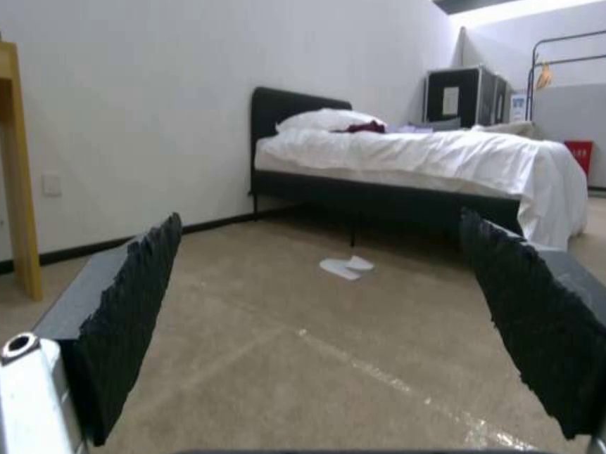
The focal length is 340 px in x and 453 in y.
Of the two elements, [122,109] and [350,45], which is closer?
[122,109]

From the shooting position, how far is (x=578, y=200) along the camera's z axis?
2.405m

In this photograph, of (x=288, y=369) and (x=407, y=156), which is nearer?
(x=288, y=369)

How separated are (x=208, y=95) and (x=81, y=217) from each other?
41.35 inches

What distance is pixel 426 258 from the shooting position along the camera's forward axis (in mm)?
2049

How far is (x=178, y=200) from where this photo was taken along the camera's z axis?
2.358 meters

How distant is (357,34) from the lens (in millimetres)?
3746

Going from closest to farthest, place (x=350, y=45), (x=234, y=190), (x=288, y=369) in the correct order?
1. (x=288, y=369)
2. (x=234, y=190)
3. (x=350, y=45)

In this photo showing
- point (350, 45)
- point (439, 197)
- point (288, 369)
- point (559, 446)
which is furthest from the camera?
point (350, 45)

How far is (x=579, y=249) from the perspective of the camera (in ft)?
7.451

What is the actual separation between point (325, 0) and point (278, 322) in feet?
9.044

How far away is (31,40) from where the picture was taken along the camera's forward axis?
1685 millimetres

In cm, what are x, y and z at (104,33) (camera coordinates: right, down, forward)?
(-112.9, -82.7, 192.5)

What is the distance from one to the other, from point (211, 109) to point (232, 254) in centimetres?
90.8

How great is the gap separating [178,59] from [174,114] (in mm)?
274

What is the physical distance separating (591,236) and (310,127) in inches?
86.49

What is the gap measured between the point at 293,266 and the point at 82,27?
1.508m

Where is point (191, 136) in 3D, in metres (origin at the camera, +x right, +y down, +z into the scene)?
(-0.785, -0.477, 2.408)

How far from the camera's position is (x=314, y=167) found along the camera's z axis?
2391 mm

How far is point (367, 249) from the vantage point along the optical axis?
2207mm

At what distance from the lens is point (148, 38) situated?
6.949 ft

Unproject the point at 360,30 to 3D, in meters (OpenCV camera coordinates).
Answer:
(0.628, -1.614, 3.788)

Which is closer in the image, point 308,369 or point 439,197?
point 308,369
